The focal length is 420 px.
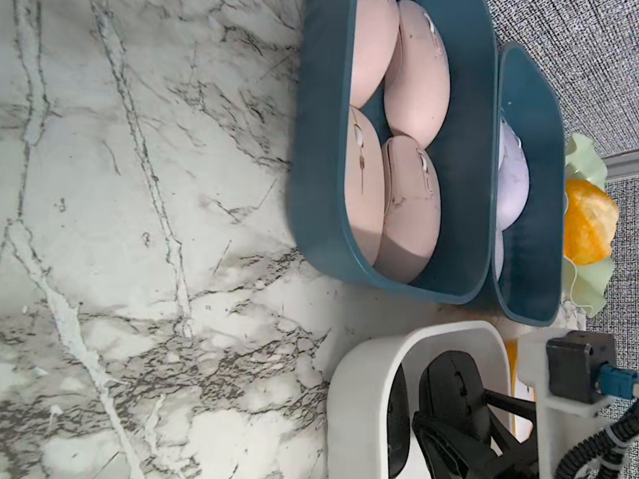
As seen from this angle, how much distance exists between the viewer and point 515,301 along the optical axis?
41.6 centimetres

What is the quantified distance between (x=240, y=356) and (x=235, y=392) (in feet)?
0.06

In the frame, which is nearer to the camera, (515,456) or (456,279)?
(515,456)

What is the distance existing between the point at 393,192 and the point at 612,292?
2.000 ft

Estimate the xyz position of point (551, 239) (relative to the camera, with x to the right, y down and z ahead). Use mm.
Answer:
(249, -1, 410)

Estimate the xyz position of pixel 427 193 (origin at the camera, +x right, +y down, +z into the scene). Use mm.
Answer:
(82, -31, 303)

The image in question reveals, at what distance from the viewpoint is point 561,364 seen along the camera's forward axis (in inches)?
7.14

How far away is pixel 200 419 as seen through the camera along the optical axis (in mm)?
222

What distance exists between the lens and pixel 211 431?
225mm

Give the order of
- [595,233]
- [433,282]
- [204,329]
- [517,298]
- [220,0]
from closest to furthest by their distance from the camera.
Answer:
[204,329] → [220,0] → [433,282] → [517,298] → [595,233]

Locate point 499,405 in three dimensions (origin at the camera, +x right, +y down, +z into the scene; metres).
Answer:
(0.130, 0.113, 0.272)

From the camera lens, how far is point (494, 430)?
0.874 ft

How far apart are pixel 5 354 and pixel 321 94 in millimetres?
181

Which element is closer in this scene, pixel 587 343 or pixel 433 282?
pixel 587 343

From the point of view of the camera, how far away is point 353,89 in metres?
0.28

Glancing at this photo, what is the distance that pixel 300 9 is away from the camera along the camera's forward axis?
29.5 centimetres

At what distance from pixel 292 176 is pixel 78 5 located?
0.12 metres

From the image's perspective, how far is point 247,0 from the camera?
0.27m

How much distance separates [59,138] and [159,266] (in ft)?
0.20

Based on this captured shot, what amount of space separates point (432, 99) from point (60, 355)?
0.906 feet

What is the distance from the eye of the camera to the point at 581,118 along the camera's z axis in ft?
1.94

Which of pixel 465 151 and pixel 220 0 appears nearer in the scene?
pixel 220 0

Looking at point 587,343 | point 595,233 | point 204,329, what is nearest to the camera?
point 587,343
